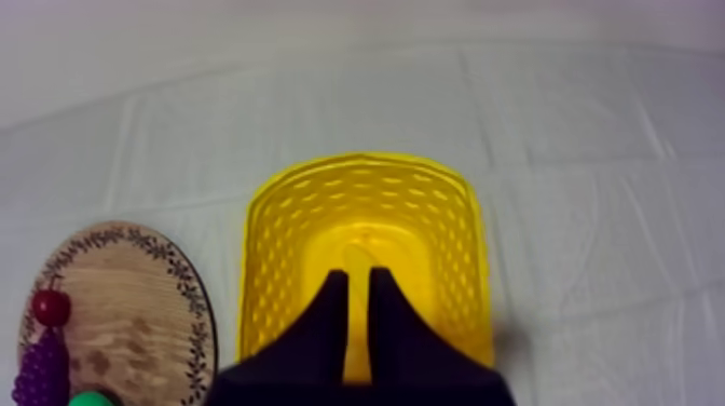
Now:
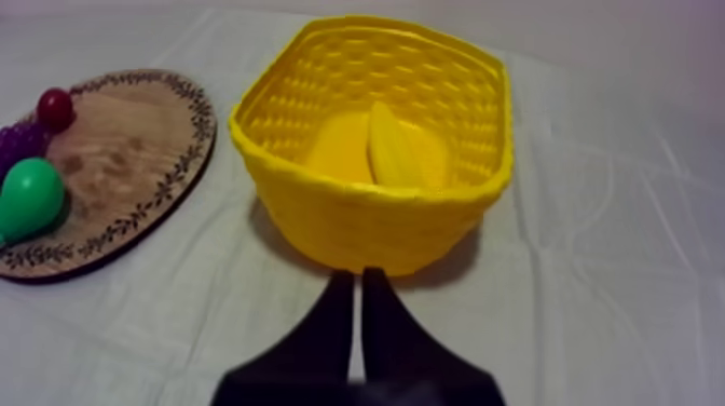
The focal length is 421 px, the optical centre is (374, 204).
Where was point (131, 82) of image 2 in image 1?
[98, 245]
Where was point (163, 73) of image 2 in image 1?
[123, 228]
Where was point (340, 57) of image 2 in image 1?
[293, 202]
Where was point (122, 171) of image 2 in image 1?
[147, 361]
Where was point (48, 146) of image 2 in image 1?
[65, 344]
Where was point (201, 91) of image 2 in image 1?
[170, 246]
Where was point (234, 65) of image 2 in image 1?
[185, 183]
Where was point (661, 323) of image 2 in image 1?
[645, 362]
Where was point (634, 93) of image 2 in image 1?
[607, 49]
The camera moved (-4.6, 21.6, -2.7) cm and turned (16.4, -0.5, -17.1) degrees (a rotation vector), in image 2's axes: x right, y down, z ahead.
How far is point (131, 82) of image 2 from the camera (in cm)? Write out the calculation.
In image 1: (98, 245)
Lens distortion: too large to triangulate
Depth ≈ 43.3 cm
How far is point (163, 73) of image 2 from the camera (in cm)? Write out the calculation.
In image 1: (123, 228)
Lens distortion: too large to triangulate
Depth ≈ 44.2 cm
